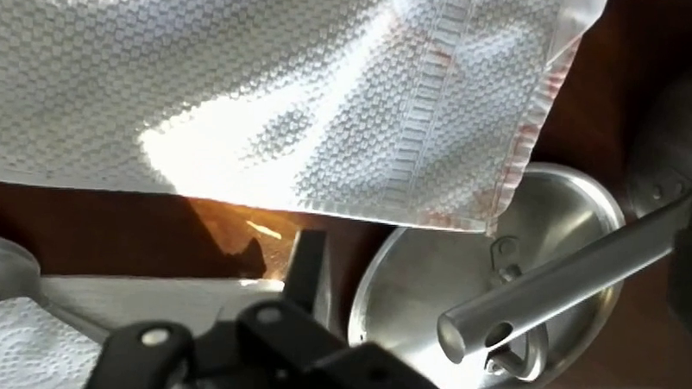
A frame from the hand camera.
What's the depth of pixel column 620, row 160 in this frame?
Approximately 37.8 centimeters
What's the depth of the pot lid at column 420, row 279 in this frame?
Approximately 36.8 centimeters
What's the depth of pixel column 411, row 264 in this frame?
Approximately 36.0 centimeters
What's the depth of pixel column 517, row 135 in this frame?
Approximately 32.8 centimeters
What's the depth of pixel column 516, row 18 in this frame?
Approximately 29.9 centimeters
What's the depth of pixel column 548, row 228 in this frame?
Approximately 37.8 centimeters
